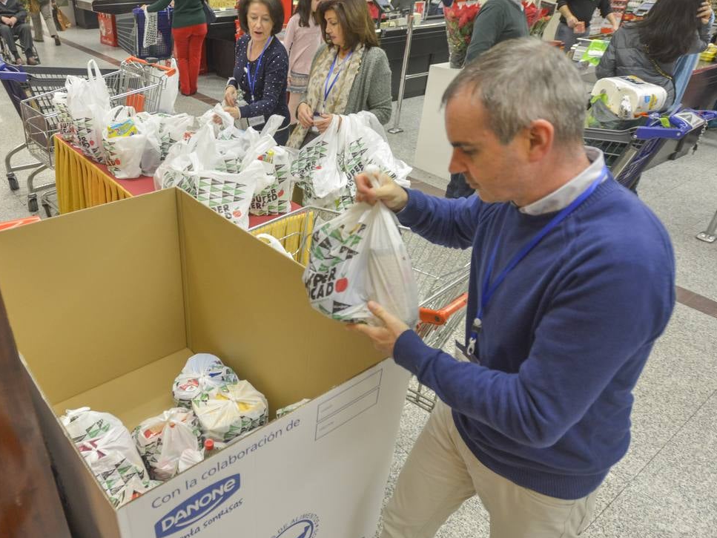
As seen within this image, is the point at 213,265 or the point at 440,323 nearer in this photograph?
the point at 440,323

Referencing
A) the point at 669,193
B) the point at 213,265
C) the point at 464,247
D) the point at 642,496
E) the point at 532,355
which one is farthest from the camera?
the point at 669,193

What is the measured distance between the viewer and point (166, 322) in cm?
213

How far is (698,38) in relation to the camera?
3629 millimetres

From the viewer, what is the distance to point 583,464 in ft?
3.74

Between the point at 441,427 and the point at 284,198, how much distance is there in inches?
48.1

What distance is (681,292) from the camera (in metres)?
3.63

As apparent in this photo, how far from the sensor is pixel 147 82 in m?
3.47

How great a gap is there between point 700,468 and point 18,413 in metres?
2.64

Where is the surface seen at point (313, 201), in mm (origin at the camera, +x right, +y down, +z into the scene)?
(-206, -305, 2385)

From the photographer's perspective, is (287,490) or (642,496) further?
(642,496)

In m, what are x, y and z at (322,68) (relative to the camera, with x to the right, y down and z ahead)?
(-0.21, -1.15, 3.03)

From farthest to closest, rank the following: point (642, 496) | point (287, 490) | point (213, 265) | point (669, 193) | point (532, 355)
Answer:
point (669, 193) → point (642, 496) → point (213, 265) → point (287, 490) → point (532, 355)

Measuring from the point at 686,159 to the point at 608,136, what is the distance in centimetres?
409

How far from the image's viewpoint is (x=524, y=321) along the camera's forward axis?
104cm

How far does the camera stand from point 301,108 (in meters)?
2.92

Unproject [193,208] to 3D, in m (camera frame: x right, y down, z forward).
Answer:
(-0.59, -0.22, 1.85)

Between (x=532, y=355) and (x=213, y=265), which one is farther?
(x=213, y=265)

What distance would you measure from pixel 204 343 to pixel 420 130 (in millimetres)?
3463

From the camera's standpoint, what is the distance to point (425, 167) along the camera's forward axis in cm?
505

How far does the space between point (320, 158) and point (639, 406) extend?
6.38ft

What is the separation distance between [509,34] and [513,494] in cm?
318

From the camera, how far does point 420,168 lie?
5105 mm
